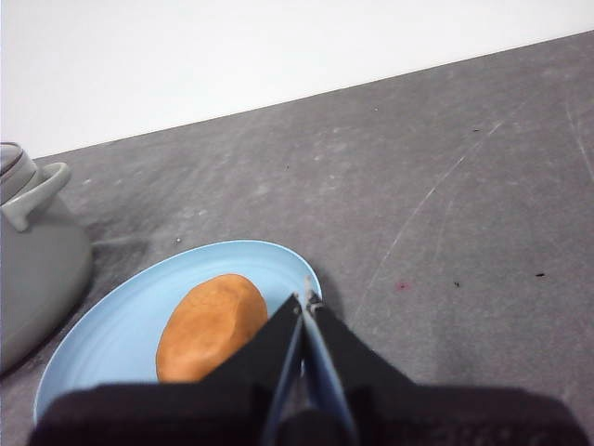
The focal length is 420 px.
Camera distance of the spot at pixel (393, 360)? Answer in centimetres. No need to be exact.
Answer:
25
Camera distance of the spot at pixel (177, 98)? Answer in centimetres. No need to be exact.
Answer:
81
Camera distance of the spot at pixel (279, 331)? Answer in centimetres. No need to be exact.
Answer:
10
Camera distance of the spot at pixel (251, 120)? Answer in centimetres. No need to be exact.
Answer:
74
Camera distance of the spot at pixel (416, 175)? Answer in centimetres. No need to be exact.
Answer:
43
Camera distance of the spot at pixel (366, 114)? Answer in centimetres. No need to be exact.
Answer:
61
